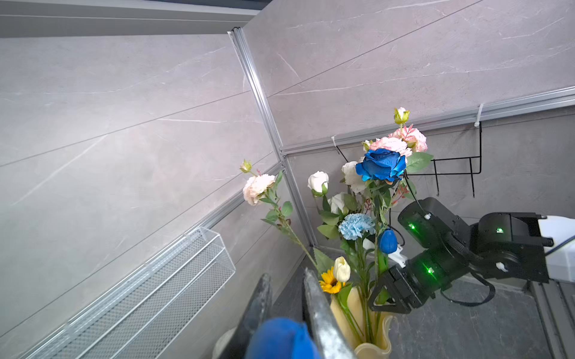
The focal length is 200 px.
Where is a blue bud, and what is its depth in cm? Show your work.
Pixel: (388, 240)
Opposite edges: (388, 229), (388, 253)
Apparent span = 253 - 229 = 24 px
Real span ≈ 4.2 cm
Distance from the camera = focal length · real span / apparent span = 200 · 4.2 / 24 = 35.0 cm
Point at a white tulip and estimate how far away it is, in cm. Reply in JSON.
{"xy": [342, 271], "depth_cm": 39.0}
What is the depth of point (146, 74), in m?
0.55
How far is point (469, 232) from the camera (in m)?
0.33
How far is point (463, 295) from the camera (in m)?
0.58
